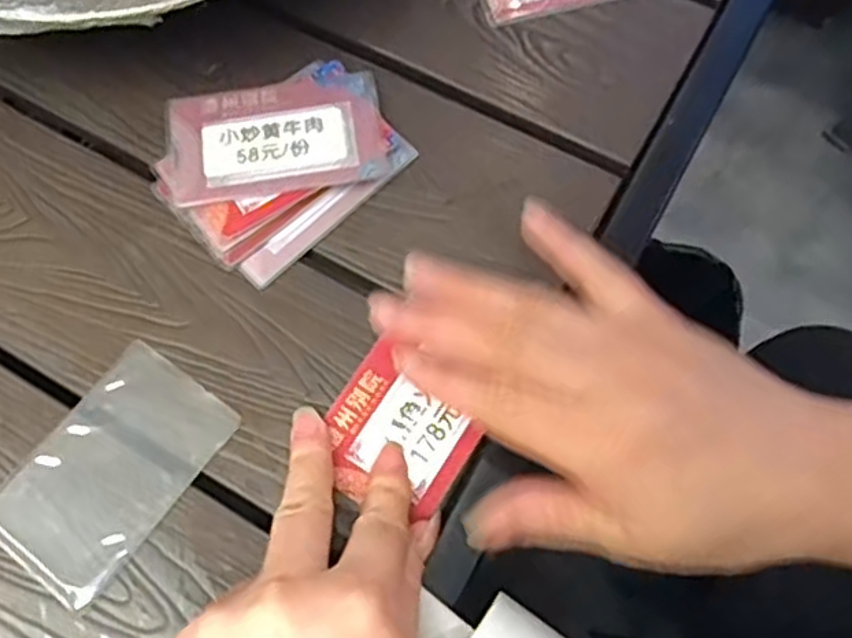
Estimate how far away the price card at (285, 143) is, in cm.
35.3
